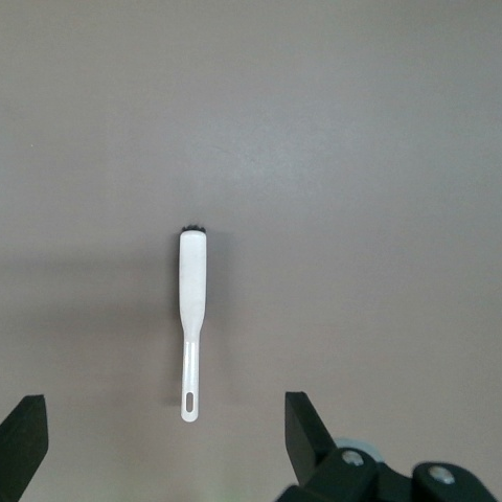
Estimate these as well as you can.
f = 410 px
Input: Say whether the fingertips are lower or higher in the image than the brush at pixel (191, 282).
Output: Lower
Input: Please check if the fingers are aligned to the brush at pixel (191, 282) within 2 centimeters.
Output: No
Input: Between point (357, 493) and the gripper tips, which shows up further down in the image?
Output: Point (357, 493)
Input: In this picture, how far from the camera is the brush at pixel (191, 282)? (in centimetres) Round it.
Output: 60 centimeters
